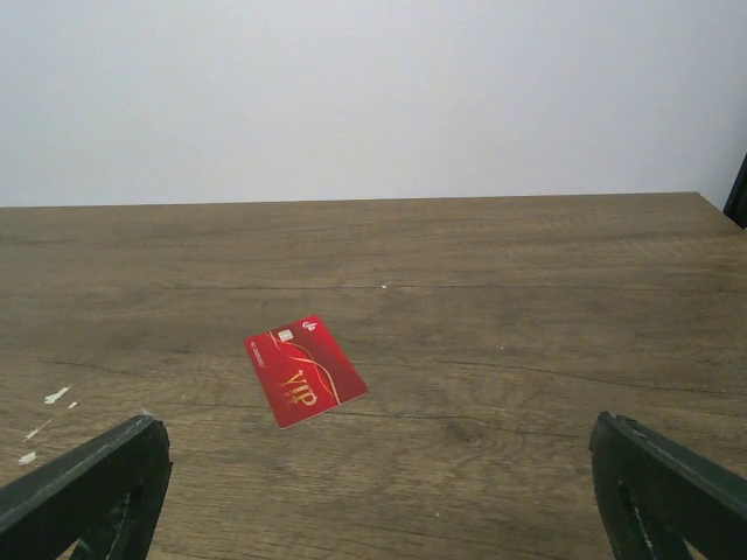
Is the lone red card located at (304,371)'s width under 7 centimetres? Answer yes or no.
yes
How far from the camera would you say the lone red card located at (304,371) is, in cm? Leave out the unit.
28.0
